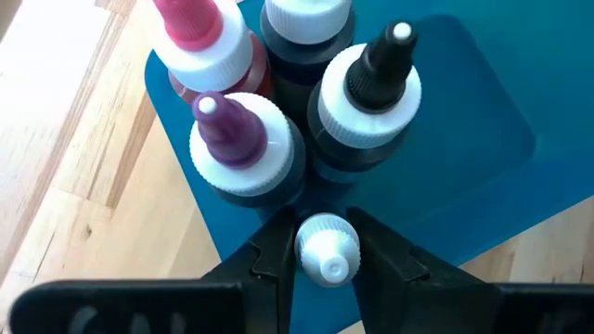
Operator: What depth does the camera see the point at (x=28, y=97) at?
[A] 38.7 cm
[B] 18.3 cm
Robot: B
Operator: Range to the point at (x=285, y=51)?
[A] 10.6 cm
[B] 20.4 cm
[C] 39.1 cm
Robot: A
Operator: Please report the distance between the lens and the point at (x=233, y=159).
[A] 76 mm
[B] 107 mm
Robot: A
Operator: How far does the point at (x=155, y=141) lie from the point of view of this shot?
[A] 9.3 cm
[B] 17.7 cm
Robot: B
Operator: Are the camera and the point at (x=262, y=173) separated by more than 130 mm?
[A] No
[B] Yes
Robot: A
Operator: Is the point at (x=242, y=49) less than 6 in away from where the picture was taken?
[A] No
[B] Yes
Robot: B
